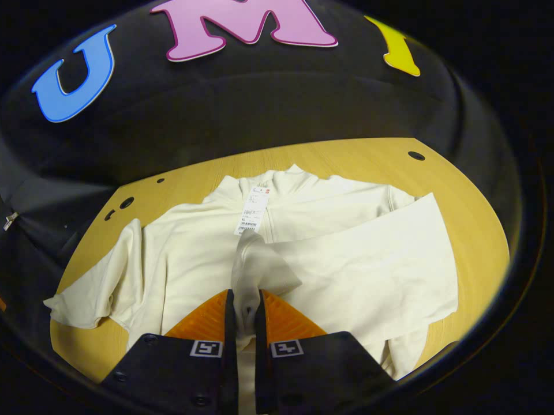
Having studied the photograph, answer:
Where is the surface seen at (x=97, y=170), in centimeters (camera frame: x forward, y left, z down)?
(35.6, 54.0, -14.1)

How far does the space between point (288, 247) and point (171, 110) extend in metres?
0.410

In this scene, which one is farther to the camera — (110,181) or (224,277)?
(110,181)

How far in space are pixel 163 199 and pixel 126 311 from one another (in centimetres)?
30.1

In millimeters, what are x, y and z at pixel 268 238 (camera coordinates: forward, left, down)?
(260, 11, 50)

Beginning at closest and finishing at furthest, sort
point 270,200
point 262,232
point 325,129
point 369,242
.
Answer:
point 369,242 < point 262,232 < point 270,200 < point 325,129

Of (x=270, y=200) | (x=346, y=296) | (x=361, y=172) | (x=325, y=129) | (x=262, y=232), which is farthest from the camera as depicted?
(x=325, y=129)

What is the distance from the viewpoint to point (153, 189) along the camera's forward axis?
417 millimetres

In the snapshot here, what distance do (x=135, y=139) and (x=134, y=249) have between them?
327 millimetres

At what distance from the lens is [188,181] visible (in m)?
0.420

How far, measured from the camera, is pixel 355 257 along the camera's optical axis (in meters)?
0.205

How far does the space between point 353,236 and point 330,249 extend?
0.039 metres

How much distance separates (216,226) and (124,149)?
0.377 meters

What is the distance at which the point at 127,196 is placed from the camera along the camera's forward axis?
0.420 m

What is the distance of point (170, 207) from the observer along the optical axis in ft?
1.145

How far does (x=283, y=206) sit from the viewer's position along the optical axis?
0.305 m

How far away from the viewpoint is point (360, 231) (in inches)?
9.16

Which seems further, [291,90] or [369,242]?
[291,90]

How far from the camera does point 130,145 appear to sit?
0.345 m

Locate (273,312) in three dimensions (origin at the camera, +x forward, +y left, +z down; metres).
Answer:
(0.099, -0.001, 0.074)

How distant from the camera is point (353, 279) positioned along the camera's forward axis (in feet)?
0.597

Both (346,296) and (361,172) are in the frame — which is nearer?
(346,296)

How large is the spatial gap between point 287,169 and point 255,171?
0.076 metres
